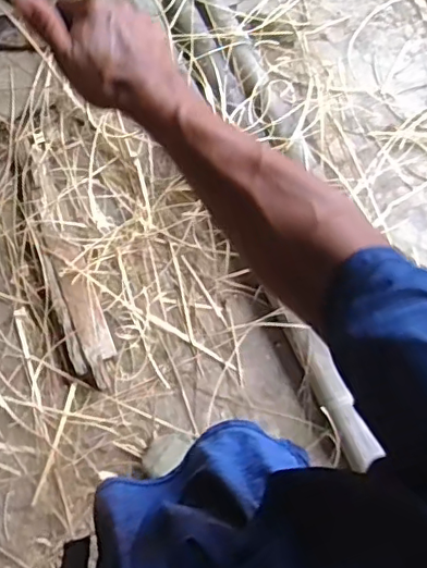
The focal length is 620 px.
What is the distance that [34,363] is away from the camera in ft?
4.231

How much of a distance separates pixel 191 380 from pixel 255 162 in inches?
36.49

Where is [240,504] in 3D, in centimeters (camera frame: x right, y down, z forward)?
(1.9, 16.0, 49.2)

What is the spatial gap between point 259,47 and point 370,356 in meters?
1.194

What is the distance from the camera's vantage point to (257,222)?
42.5 centimetres

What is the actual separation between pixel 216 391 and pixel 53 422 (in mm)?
331

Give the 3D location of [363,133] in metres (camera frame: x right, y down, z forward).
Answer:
(0.338, -0.344, 1.377)

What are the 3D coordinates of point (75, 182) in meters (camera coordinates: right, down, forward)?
(-0.305, -0.227, 1.328)

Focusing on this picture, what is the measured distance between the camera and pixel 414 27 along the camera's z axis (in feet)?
4.786

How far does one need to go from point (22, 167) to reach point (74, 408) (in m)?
0.522

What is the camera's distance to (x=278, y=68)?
4.621 ft

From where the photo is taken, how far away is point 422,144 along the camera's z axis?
54.38 inches

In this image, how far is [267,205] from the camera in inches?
16.42

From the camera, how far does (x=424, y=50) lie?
1455 mm

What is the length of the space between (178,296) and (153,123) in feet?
2.943

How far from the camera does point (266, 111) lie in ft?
4.219

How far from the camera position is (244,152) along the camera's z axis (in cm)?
43.1

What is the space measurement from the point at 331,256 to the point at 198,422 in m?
0.946
